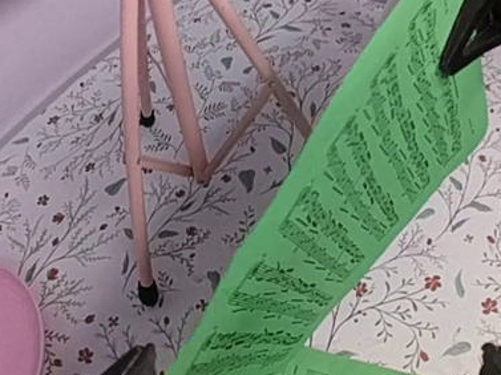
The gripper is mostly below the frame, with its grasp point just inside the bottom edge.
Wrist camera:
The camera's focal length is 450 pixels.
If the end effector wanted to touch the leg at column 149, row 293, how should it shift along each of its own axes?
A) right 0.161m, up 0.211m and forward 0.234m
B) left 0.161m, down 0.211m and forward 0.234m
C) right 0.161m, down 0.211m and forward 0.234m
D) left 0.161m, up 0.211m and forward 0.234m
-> B) left 0.161m, down 0.211m and forward 0.234m
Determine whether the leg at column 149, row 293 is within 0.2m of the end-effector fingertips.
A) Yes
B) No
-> B) No
